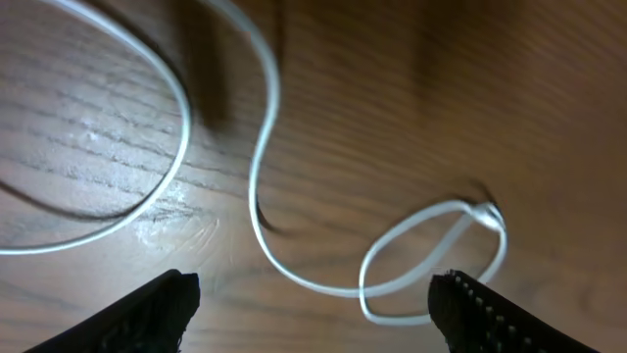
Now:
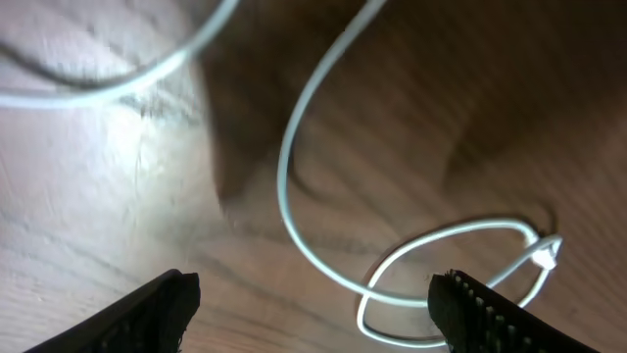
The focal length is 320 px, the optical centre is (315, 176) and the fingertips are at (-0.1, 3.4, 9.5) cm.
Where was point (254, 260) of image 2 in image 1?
[266, 289]
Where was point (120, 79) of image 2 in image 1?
[135, 207]
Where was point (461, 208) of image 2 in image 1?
[402, 205]
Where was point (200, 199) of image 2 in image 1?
[211, 259]
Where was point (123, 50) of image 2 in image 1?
[131, 189]
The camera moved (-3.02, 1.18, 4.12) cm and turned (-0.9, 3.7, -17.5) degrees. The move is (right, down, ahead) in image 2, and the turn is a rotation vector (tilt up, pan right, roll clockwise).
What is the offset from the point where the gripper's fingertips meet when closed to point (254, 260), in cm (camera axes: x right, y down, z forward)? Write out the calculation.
Match in image 1: (266, 289)
Lens distortion: small
With the camera's turn undone = (266, 289) rotated by (0.9, -3.7, 17.5) degrees = (214, 262)
Shift in x = 214 − 254 = -40 px
Pixels from centre = 214 − 315 = -101 px
Depth = (focal length × move right − pixels from centre × move ahead) / shift = (320 × (-3.02) − (-101) × 4.12) / (-40) = (-966.4 − (-416.12)) / (-40) = -550.28 / (-40) = 13.8 cm
Right of the camera = (x − centre x) × depth / focal length = (254 − 315) × 13.8 / 320 = -2.6 cm
Down from the camera = (y − centre y) × depth / focal length = (260 − 176) × 13.8 / 320 = 3.6 cm
Offset = (right, down, depth) − fingertips = (-2.6, 3.6, 13.8) − (-0.1, 3.4, 9.5) = (-2.5, 0.2, 4.3) cm
Would the fingertips close on that exact spot? no
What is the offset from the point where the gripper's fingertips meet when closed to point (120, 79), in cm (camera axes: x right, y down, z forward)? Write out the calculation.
Match in image 1: (135, 207)
Lens distortion: small
With the camera's turn undone = (135, 207) rotated by (0.9, -3.7, 17.5) degrees = (107, 142)
Shift in y = 142 − 79 = 63 px
Pixels from centre = 142 − 176 = -34 px
Depth = (focal length × move down − pixels from centre × move ahead) / shift = (320 × 1.18 − (-34) × 4.12) / 63 = (377.6 − (-140.08)) / 63 = 517.68 / 63 = 8.2 cm
Right of the camera = (x − centre x) × depth / focal length = (120 − 315) × 8.2 / 320 = -5.0 cm
Down from the camera = (y − centre y) × depth / focal length = (79 − 176) × 8.2 / 320 = -2.5 cm
Offset = (right, down, depth) − fingertips = (-5.0, -2.5, 8.2) − (-0.1, 3.4, 9.5) = (-4.9, -5.9, -1.3) cm
Would the fingertips close on that exact spot? no
